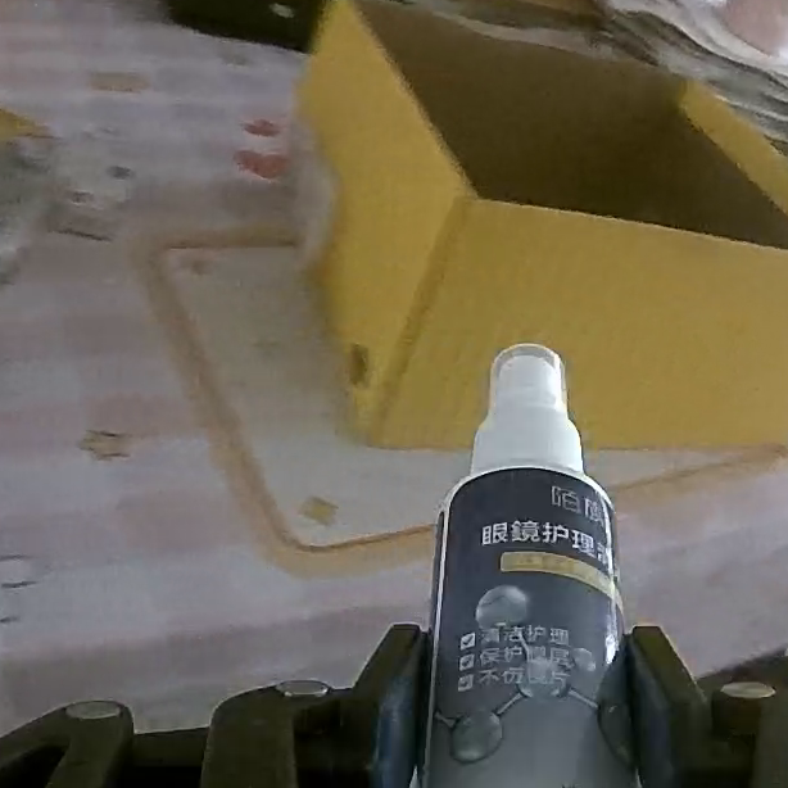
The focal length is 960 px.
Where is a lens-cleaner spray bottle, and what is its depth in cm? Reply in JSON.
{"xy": [524, 633], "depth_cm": 13.3}
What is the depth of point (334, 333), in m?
0.424
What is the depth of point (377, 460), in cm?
38.0
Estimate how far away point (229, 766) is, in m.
0.083
